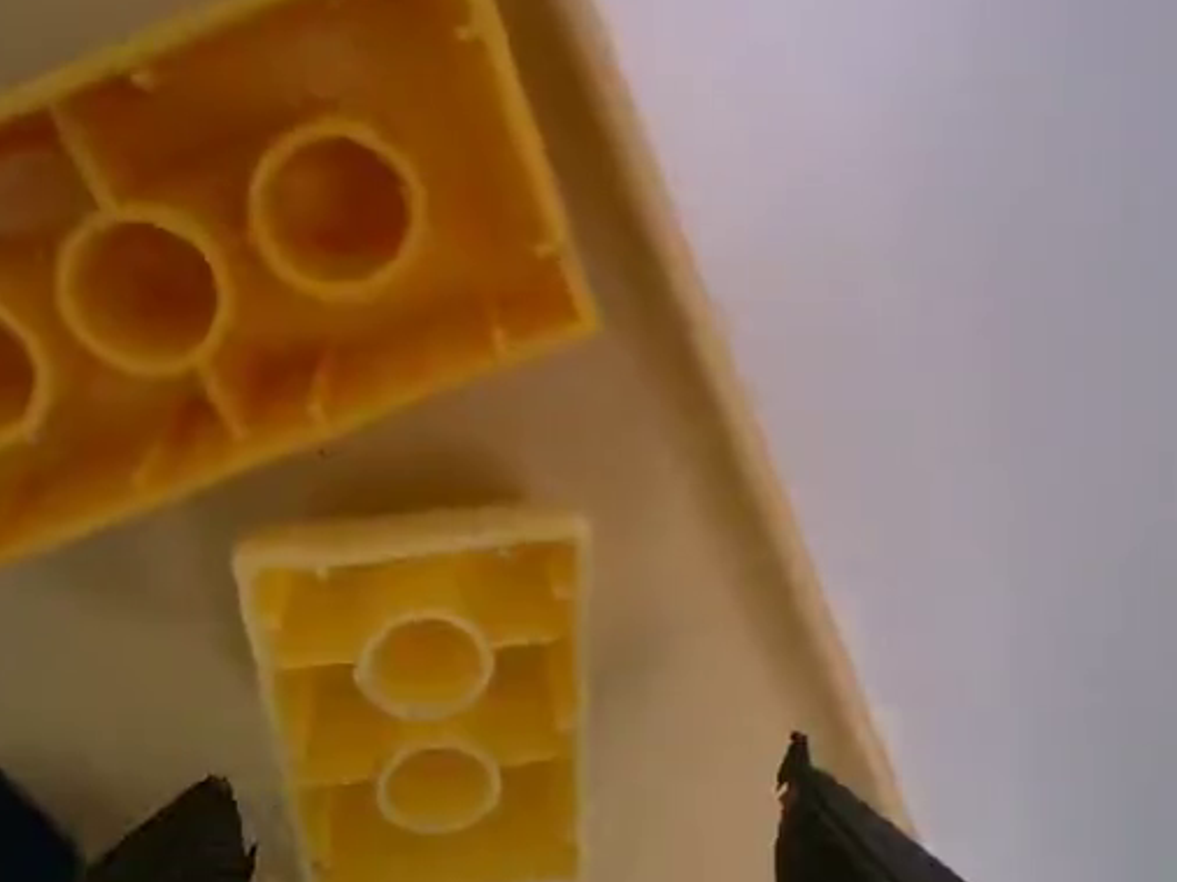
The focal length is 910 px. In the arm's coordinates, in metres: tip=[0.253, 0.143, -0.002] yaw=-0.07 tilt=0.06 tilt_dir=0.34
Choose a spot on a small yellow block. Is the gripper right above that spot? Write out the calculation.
Small yellow block: pixel (436, 720)
Where the gripper would land: (511, 806)
Error right in the picture ≈ -0.008 m
Error up in the picture ≈ 0.011 m
Picture right, in the arm's axes = (cos(yaw), sin(yaw)) = (cos(-0.07), sin(-0.07)) = (0.998, -0.070)
Picture up, in the arm's axes = (-sin(yaw), cos(yaw)) = (0.070, 0.998)
Move = error right × picture right + error up × picture up = -0.008 × (0.998, -0.070) + 0.011 × (0.070, 0.998) = (-0.007, 0.012) m
New position = tip + move = (0.253, 0.143) + (-0.007, 0.012) = (0.246, 0.155) m
Length of the move = √((-0.007)² + 0.012²) = 0.014 m
Lined up (within 0.02 m)? 0.014 < 0.02, so yes
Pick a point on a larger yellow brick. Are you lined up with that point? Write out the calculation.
Larger yellow brick: pixel (145, 294)
Where the gripper would land: (511, 806)
Error right in the picture ≈ -0.030 m
Error up in the picture ≈ 0.055 m
Picture right, in the arm's axes = (cos(yaw), sin(yaw)) = (cos(-0.07), sin(-0.07)) = (0.998, -0.070)
Picture up, in the arm's axes = (-sin(yaw), cos(yaw)) = (0.070, 0.998)
Move = error right × picture right + error up × picture up = -0.030 × (0.998, -0.070) + 0.055 × (0.070, 0.998) = (-0.026, 0.057) m
New position = tip + move = (0.253, 0.143) + (-0.026, 0.057) = (0.227, 0.200) m
Length of the move = √((-0.026)² + 0.057²) = 0.063 m
Lined up (within 0.02 m)? 0.063 ≥ 0.02, so no
